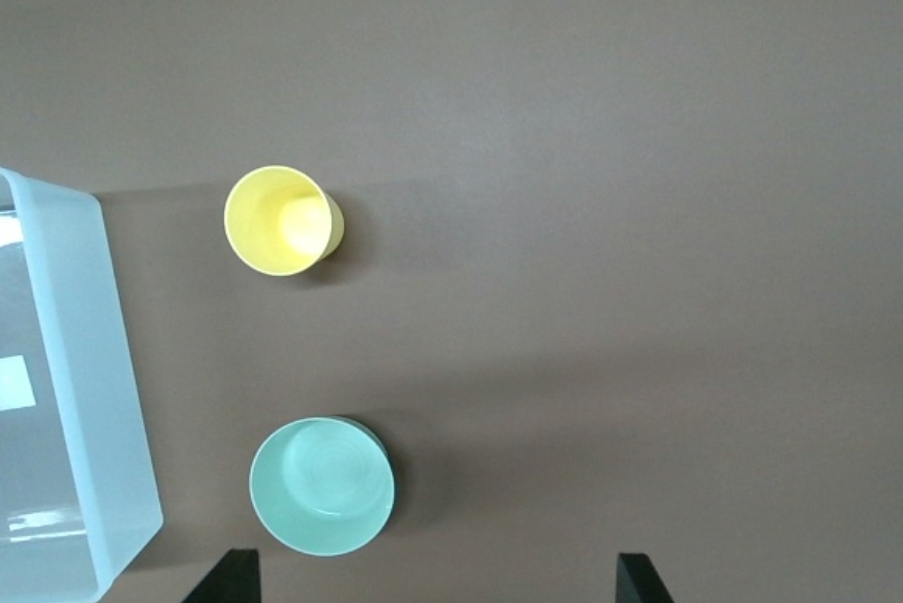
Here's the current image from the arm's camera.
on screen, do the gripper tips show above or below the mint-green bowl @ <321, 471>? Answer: Below.
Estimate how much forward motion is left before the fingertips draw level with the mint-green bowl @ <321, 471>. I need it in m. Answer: 0.365 metres.
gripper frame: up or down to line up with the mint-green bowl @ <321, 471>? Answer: Down.
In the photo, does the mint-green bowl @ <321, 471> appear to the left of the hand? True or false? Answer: True.
